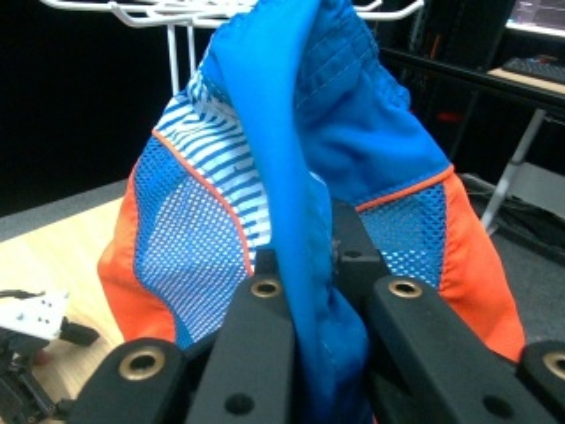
Can you tell how far the surface at (46, 320) is from the camera?
=> 36.4 cm from the camera.
Tell me the distance between the blue cloth seen at (290, 219) and the surface at (209, 152).
=> Roughly 6.6 cm.
How far away from the viewer does the blue cloth seen at (290, 219) sit?
=> That's 7.4 cm.
is the surface at (172, 287) nearer to camera compared to the surface at (465, 50)
=> yes
